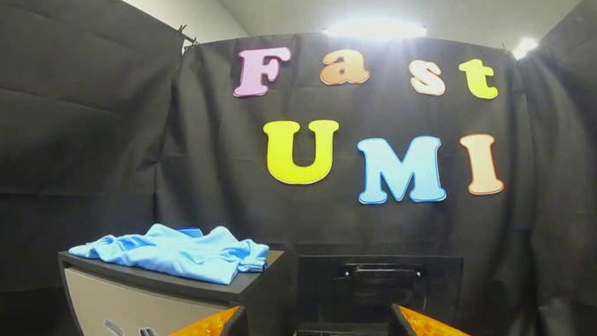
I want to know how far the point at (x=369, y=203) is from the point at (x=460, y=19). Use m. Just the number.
2.442
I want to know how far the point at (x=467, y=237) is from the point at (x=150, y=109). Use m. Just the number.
1.497
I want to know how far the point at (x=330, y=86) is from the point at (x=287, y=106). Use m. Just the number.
0.230
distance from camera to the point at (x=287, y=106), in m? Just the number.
1.309
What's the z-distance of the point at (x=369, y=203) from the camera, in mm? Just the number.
1114
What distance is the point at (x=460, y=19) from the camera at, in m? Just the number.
2.090
